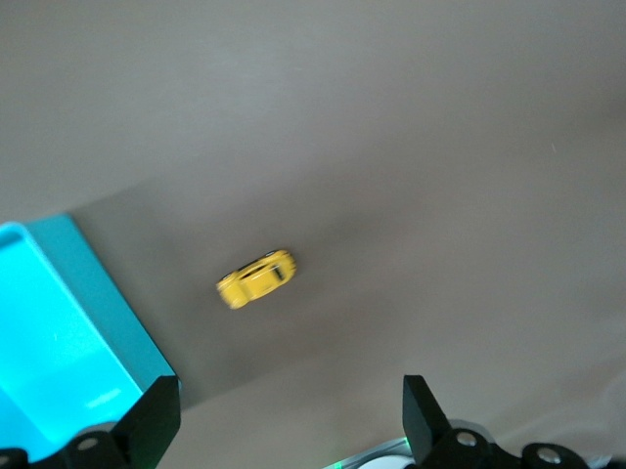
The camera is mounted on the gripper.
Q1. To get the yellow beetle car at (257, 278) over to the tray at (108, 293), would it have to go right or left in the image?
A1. Left

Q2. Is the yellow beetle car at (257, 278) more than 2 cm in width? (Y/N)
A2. Y

